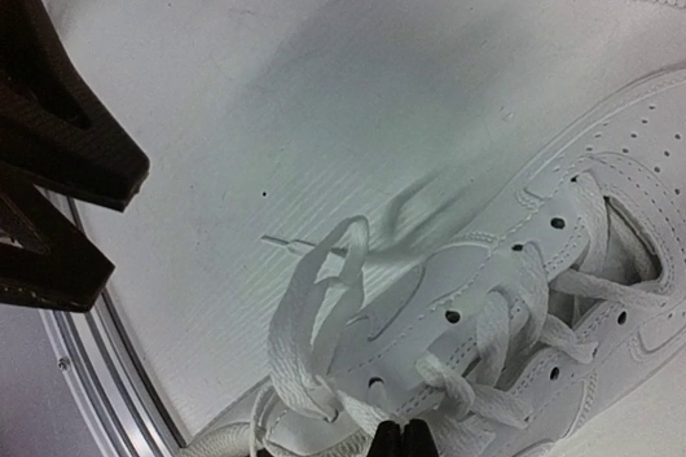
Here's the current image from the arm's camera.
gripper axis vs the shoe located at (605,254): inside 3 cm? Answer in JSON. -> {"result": false}
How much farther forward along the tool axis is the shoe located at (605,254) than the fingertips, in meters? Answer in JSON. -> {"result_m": 0.04}
